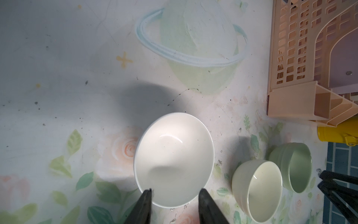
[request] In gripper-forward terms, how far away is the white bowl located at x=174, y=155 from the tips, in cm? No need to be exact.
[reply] Looks like 11 centimeters.
